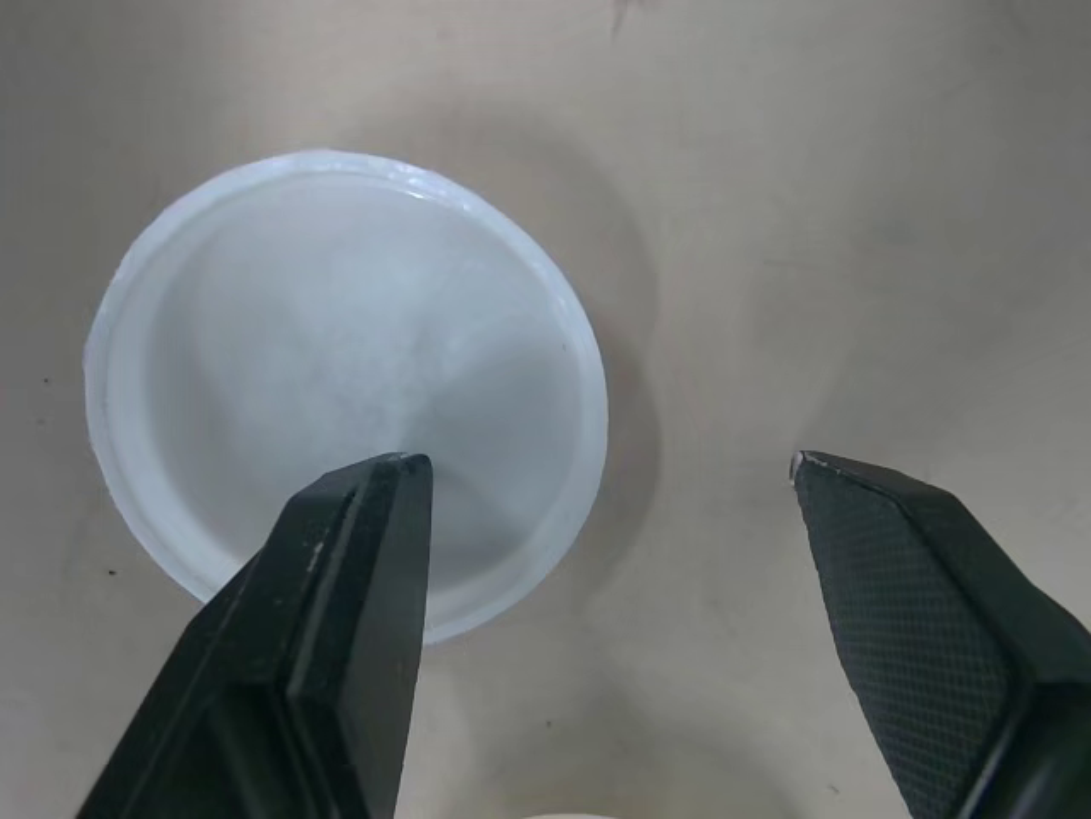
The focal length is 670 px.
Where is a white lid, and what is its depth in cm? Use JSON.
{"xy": [343, 359], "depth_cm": 10.1}
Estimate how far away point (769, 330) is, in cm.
10.5
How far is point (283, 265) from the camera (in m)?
0.092
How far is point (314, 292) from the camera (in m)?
0.097
